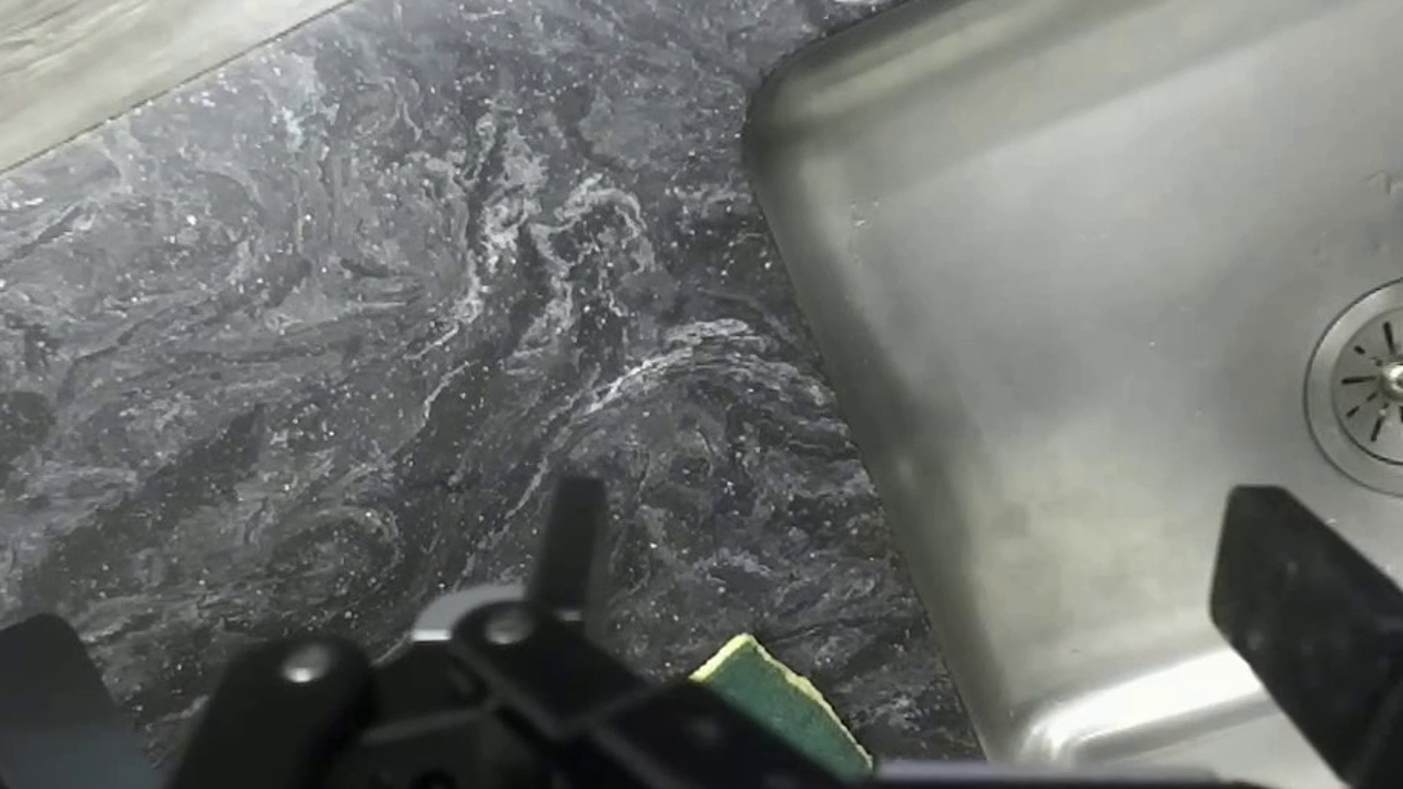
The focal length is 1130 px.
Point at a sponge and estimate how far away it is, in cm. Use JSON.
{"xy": [743, 673], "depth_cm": 46.3}
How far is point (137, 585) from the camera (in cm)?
49.6
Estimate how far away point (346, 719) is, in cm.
10.1
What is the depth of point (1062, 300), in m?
0.57
